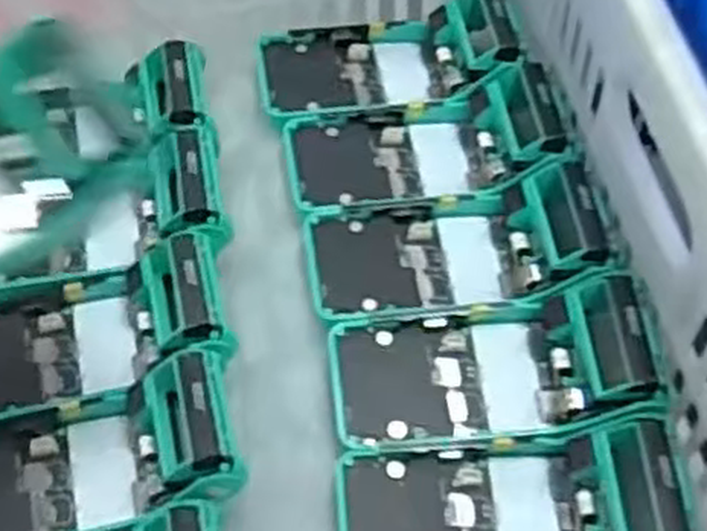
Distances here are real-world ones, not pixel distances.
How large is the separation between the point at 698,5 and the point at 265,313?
11.63 inches

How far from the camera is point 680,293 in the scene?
0.471 m

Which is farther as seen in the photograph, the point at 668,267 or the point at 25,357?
the point at 25,357

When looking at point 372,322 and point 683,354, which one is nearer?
point 683,354

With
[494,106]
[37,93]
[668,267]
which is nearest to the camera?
[37,93]

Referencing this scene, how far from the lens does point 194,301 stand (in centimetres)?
52.9

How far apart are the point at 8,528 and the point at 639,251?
1.180 ft

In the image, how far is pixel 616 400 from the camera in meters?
0.494

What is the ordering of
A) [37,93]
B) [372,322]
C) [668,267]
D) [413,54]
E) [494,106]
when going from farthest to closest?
[413,54]
[494,106]
[372,322]
[668,267]
[37,93]

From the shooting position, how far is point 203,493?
0.477 meters

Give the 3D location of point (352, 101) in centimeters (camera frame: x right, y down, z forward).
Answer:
(0.0, -10.6, 62.8)

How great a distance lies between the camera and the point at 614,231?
0.534 metres

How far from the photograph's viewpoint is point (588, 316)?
1.744ft

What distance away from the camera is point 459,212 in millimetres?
582

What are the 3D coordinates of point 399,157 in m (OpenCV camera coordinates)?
(0.029, -0.068, 0.613)

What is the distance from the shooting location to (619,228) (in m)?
0.535

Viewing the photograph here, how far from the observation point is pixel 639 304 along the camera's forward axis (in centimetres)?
50.0

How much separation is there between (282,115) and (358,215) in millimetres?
89

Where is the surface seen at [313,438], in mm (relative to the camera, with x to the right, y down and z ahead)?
(-21, 92, 516)

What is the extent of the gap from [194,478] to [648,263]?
0.258 metres

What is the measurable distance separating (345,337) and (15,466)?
188 mm

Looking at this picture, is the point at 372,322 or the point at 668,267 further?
the point at 372,322

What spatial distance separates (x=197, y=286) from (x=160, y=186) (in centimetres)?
8.8
